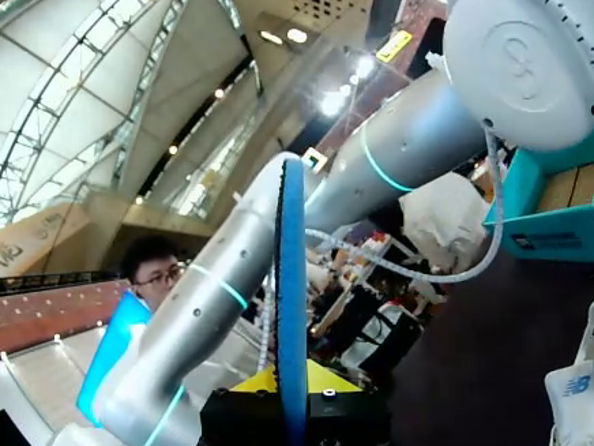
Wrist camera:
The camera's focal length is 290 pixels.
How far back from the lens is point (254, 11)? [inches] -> Somewhere near 202.1 inches.
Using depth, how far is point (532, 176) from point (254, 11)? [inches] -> Approximately 263.2 inches.
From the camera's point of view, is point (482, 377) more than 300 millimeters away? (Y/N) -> Y
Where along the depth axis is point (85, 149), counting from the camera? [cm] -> Roughly 397.6 centimeters from the viewpoint.
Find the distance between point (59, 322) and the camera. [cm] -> I'd say 223.4 centimeters.
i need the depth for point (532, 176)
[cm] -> Around 60.4 centimeters.
